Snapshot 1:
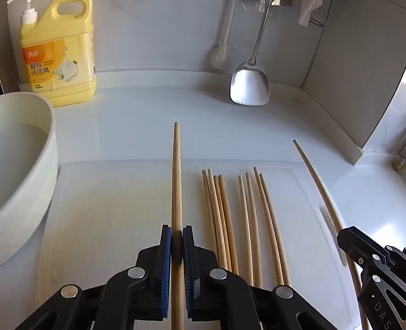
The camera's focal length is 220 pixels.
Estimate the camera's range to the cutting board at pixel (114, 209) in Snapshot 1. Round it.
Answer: About 21cm.
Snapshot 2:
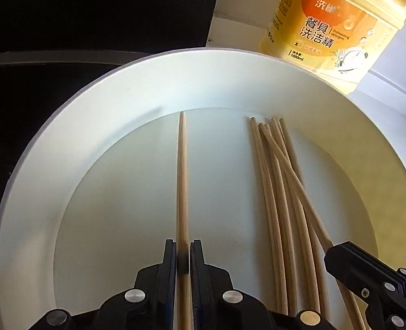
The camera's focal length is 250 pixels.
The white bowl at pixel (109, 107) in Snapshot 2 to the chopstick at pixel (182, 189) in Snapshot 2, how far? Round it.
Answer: About 7cm.
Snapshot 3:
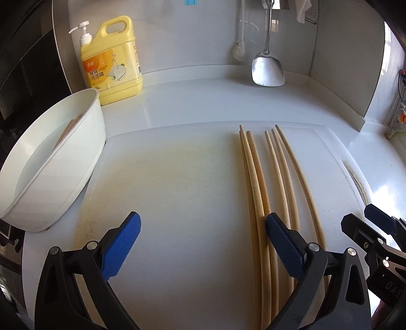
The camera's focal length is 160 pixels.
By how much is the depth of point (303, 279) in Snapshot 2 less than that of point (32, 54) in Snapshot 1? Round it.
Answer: 9cm.
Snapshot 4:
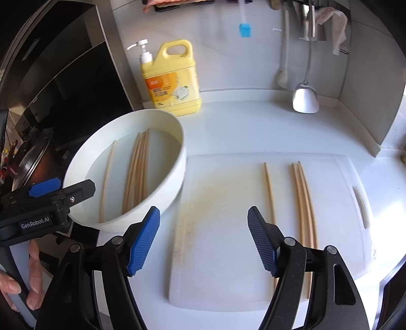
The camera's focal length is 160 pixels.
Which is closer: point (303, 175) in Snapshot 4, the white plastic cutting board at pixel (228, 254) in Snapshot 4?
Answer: The white plastic cutting board at pixel (228, 254) in Snapshot 4.
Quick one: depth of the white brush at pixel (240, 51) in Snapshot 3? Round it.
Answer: About 32cm.
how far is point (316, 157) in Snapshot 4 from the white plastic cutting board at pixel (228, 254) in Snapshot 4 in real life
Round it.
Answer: About 27cm.
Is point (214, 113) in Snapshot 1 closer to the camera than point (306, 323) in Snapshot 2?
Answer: Nope.
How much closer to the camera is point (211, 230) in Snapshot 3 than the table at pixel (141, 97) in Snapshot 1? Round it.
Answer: 28cm.
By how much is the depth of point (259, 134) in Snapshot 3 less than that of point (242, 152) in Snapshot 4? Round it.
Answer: 12cm.
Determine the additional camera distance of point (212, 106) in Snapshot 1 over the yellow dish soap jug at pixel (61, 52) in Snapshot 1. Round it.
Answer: About 16cm.
